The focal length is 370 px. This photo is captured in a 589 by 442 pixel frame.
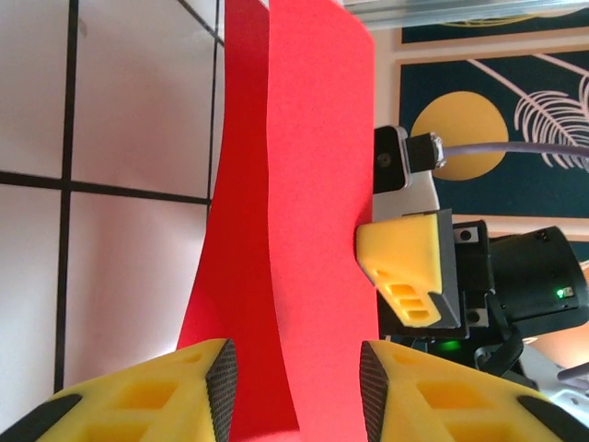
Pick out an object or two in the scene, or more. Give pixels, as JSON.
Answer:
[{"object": "sheet", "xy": [314, 185]}]

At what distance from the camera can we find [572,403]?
288 millimetres

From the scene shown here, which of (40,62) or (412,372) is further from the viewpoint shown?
(40,62)

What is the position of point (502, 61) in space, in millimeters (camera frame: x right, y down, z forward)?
(411, -317, 705)

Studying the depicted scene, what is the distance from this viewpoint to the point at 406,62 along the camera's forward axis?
75.0cm

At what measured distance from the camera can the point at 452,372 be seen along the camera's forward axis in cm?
7.2

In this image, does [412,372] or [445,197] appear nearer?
[412,372]

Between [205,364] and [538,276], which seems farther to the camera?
[538,276]

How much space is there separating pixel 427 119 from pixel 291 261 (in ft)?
2.305

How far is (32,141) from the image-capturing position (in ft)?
0.367

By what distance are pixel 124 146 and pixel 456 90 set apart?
738mm

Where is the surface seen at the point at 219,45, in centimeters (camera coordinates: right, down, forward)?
(-4.5, -10.9, 22.3)

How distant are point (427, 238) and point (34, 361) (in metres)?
0.147

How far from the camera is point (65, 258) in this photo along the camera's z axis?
0.125 m

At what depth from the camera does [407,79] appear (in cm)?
74.9

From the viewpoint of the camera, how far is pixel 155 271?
17.4cm

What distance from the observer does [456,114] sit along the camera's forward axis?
72.5 cm

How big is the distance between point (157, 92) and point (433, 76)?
0.707m
